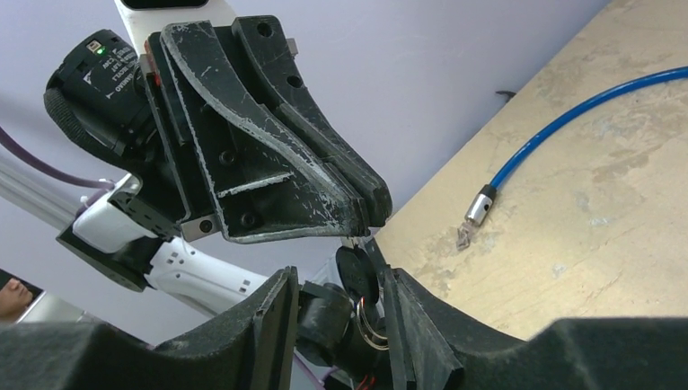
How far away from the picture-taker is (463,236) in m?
0.561

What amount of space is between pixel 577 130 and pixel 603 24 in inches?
9.55

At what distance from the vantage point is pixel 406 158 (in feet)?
2.462

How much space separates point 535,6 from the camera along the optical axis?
67.4cm

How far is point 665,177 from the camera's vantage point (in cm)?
39.5

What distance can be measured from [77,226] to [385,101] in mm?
502

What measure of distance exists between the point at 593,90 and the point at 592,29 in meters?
0.167

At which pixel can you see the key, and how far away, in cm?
[354, 272], 15.1 cm

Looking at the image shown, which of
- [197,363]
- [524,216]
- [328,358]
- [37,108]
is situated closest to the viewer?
[197,363]

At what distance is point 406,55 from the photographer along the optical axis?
2.218 ft

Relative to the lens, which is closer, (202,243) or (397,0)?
(397,0)

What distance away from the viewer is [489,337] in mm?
73

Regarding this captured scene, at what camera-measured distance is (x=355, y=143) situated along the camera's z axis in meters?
0.725

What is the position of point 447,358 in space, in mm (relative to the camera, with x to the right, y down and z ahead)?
(18, 28, 68)

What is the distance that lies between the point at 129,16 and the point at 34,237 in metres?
0.764

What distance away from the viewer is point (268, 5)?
61.4 cm

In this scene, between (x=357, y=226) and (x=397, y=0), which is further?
(x=397, y=0)

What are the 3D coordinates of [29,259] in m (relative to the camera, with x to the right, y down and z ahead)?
(-0.616, 0.126, 0.759)
